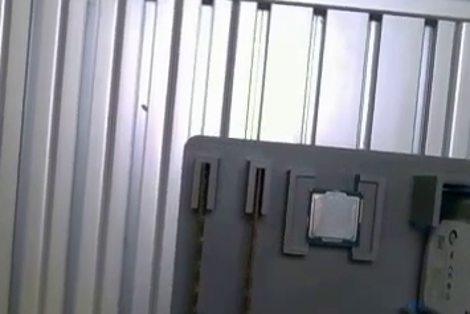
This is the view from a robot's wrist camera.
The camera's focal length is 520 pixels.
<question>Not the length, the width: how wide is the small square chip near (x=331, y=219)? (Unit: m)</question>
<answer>0.033 m wide.</answer>
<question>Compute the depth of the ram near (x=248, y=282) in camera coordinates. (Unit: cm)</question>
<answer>That's 36.1 cm.</answer>
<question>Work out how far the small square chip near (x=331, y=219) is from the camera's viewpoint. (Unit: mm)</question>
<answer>351 mm.</answer>
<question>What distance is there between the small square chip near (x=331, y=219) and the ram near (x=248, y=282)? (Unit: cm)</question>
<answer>About 7.1 cm apart.</answer>
